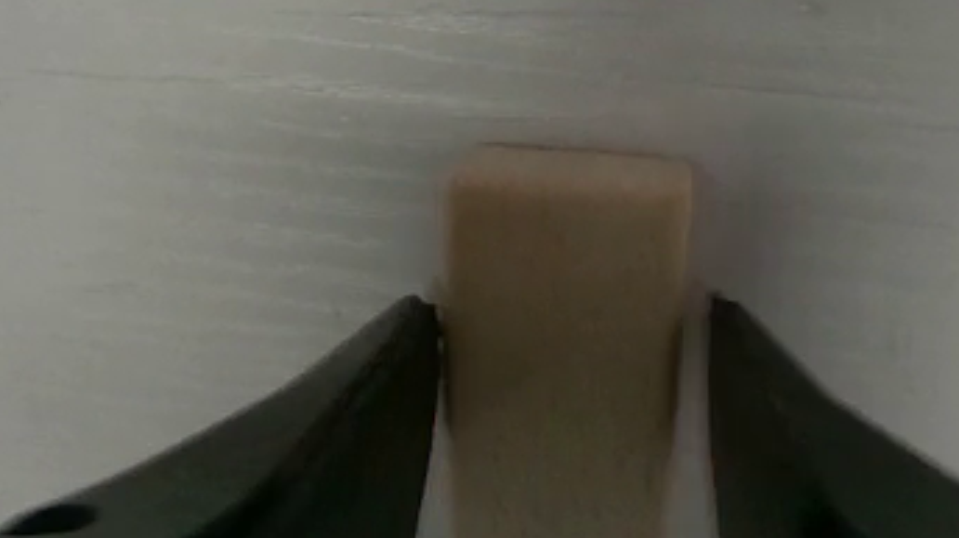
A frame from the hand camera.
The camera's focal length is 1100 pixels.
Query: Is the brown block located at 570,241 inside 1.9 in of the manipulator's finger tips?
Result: Yes
